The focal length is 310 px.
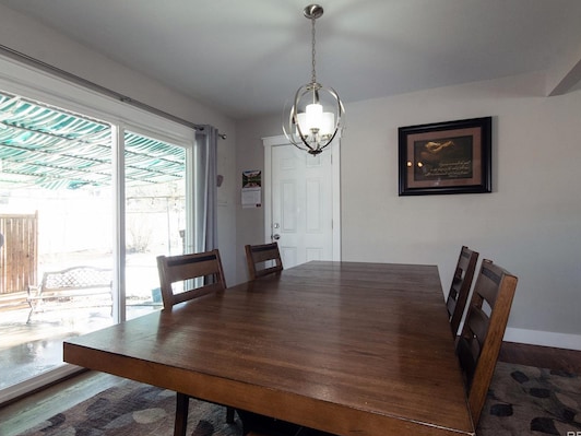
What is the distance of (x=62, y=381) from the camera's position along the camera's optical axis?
2.17 m

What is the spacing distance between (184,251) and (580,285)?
3.62 metres

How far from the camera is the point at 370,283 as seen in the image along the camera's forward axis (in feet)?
5.45

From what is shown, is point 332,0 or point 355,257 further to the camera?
point 355,257

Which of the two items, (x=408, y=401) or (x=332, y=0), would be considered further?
(x=332, y=0)

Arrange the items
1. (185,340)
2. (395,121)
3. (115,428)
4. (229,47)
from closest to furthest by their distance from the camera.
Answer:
1. (185,340)
2. (115,428)
3. (229,47)
4. (395,121)

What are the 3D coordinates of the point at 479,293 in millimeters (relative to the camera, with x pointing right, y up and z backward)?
(650, -258, -1074)

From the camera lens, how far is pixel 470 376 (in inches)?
36.2

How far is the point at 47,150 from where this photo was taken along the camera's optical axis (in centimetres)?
222

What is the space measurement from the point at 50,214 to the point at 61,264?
38 cm

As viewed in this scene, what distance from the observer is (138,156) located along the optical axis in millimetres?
2916

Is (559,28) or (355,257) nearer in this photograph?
(559,28)

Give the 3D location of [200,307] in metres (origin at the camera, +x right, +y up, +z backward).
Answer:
(-0.36, -0.36, -1.25)

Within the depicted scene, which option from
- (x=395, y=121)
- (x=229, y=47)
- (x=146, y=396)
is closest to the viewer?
(x=146, y=396)

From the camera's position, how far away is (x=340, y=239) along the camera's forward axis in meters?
3.45

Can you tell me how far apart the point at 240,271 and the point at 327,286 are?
255 centimetres

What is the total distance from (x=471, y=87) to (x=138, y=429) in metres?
3.67

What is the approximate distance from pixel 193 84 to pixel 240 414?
2.78 metres

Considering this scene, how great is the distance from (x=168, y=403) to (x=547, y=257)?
10.4 ft

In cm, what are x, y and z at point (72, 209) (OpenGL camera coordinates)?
(-167, 7, -236)

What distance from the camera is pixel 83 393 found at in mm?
2001

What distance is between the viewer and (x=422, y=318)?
1089 millimetres

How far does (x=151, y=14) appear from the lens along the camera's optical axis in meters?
1.94
